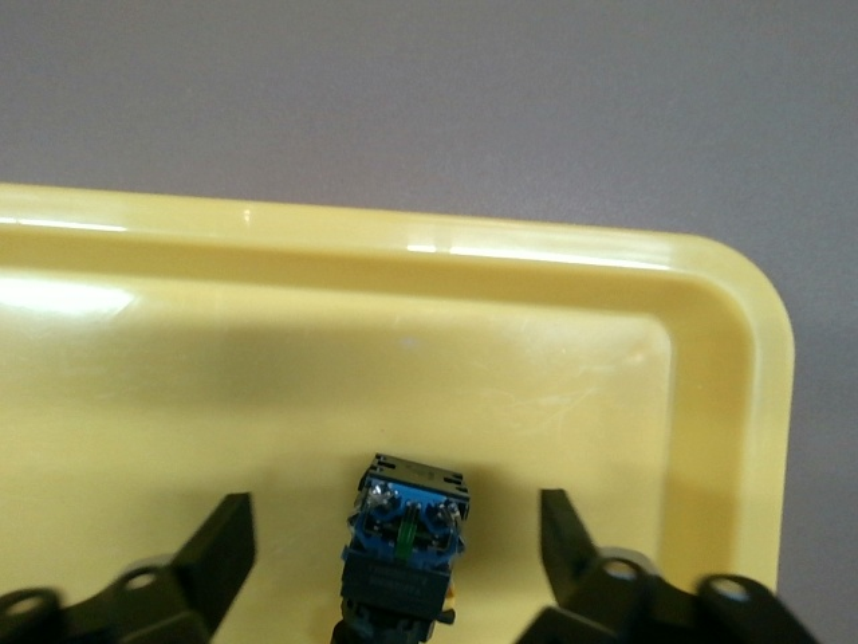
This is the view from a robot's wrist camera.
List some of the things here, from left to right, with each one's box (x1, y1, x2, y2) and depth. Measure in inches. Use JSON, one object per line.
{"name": "yellow plastic tray", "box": [0, 185, 792, 644], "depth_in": 7.2}
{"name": "blue black electronic component", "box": [338, 453, 471, 644], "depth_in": 6.0}

